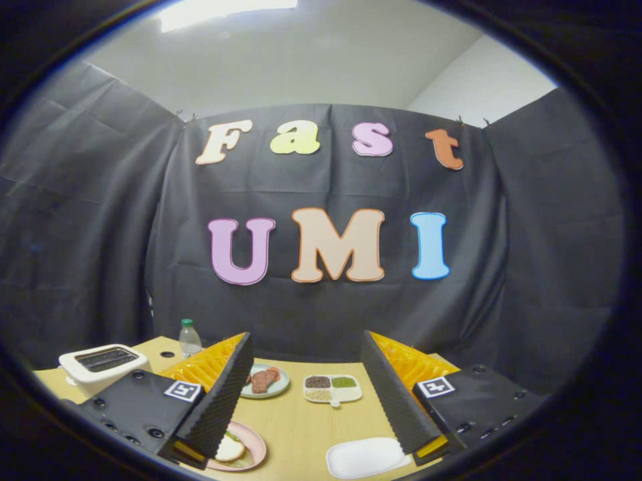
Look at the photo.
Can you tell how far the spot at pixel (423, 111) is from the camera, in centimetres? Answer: Somewhere near 117.8 cm.
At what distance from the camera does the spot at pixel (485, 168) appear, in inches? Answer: I'd estimate 32.9 in.
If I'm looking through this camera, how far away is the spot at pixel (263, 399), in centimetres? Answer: I'd estimate 40.7 cm.
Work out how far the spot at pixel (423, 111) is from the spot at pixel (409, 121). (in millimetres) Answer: That's roughly 496 mm.
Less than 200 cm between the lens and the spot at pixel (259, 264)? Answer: yes
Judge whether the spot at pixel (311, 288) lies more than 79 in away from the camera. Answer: no
